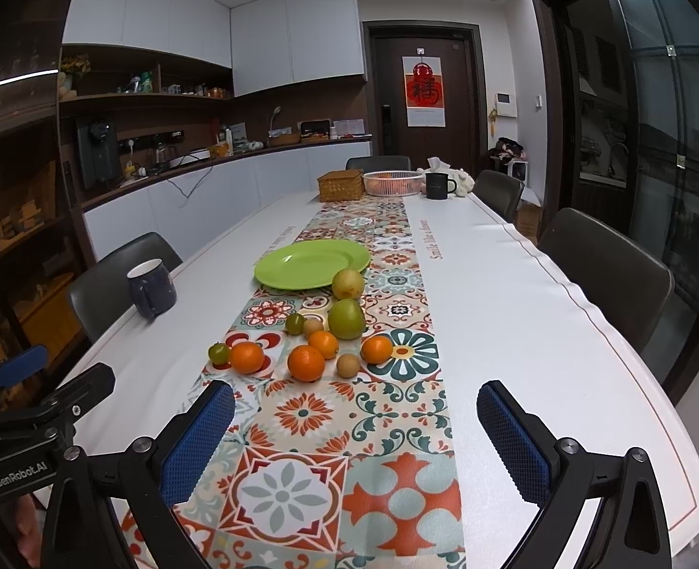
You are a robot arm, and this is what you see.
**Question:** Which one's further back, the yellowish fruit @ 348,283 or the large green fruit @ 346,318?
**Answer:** The yellowish fruit

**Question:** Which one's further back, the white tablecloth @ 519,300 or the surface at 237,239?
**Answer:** The surface at 237,239

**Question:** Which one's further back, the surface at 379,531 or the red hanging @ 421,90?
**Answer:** The red hanging @ 421,90

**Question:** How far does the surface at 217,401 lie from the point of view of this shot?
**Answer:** About 9 cm

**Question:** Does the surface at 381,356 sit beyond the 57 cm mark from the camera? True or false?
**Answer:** False

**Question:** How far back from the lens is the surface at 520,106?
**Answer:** About 177 cm

